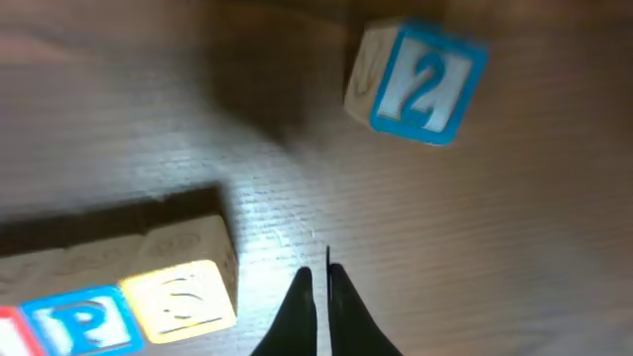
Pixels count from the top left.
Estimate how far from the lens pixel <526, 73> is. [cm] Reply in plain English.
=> Pixel <526, 73> is at a depth of 13.2 cm.
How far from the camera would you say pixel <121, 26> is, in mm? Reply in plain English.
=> From the lens, pixel <121, 26> is about 100 mm away.
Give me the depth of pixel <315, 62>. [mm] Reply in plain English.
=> The range from the camera to pixel <315, 62> is 115 mm.
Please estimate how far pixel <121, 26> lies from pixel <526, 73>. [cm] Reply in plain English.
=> The real-world distance between pixel <121, 26> and pixel <526, 73> is approximately 15.2 cm.
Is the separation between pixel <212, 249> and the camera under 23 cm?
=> Yes
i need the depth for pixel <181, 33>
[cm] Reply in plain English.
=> The z-distance from the camera to pixel <181, 33> is 10.4 cm.
